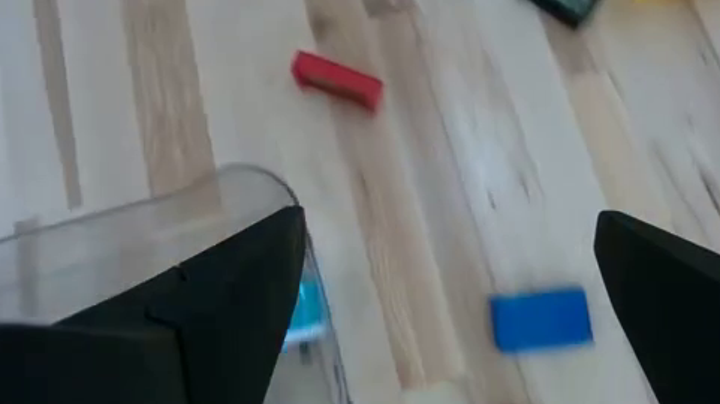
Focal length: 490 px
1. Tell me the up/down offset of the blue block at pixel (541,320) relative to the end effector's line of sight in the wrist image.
Target offset 16.0 centimetres down.
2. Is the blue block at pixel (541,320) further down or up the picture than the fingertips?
In the picture, the blue block at pixel (541,320) appears further down.
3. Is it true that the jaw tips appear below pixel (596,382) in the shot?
No.
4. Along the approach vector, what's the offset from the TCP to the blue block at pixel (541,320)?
Something like 15.7 centimetres.
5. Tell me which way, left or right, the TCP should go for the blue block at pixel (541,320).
right
